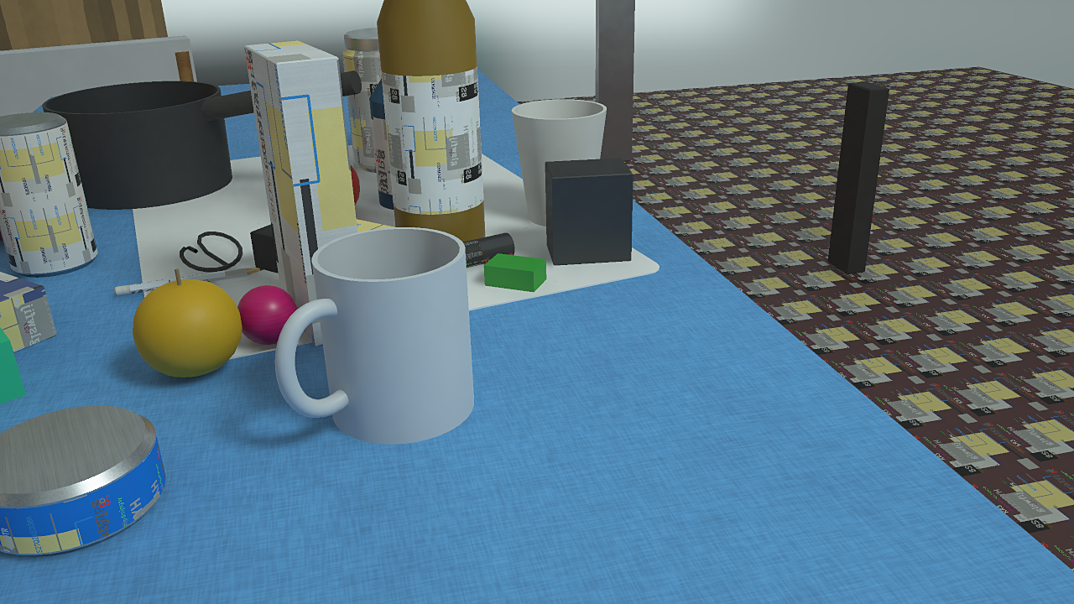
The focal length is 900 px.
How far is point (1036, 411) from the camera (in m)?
2.066
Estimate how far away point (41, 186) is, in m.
0.706
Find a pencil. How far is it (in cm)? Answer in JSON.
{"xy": [203, 277], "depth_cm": 70.9}
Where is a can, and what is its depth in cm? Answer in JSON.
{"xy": [42, 197], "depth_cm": 70.9}
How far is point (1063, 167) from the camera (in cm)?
385.2
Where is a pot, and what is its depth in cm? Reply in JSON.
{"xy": [154, 139], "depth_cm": 87.4}
